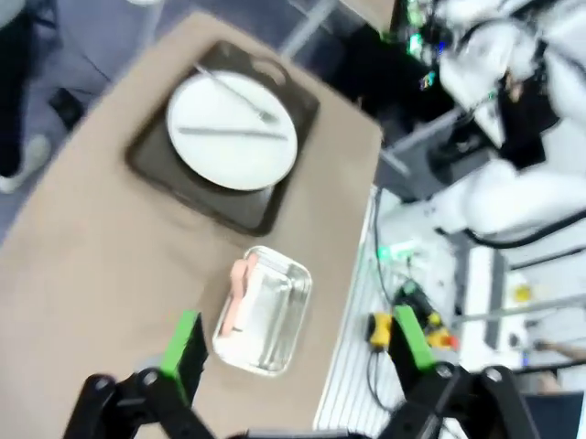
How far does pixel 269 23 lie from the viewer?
6.474 feet

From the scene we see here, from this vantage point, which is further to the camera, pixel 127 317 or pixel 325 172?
pixel 325 172

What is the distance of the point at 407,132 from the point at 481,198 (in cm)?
186.1

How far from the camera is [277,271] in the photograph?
575 millimetres

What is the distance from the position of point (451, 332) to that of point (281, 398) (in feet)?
2.444

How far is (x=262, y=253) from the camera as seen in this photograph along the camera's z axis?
523 millimetres

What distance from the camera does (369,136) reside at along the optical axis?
0.832 meters

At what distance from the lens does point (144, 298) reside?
1.506ft

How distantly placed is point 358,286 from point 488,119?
62.05 inches

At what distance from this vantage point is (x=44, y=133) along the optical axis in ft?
3.627

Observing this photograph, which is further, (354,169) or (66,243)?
(354,169)

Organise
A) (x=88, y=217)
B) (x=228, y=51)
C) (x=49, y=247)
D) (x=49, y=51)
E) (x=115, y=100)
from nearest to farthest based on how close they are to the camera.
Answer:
(x=49, y=247) → (x=88, y=217) → (x=115, y=100) → (x=228, y=51) → (x=49, y=51)

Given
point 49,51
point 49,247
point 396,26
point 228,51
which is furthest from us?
point 396,26

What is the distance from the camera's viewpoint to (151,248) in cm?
48.8

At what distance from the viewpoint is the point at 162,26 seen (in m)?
1.548

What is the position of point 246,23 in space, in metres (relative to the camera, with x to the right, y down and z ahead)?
(-0.293, -1.304, 1.868)

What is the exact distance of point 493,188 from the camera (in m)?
0.649

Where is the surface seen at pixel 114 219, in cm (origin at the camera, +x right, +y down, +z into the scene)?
(-27.6, -0.9, 46.9)

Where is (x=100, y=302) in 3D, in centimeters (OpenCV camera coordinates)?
(-28.1, 11.4, 42.2)

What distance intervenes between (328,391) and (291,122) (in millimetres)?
622

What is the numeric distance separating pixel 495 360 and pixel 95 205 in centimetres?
136.5

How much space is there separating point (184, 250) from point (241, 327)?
154mm

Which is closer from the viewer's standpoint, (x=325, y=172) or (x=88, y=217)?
(x=88, y=217)
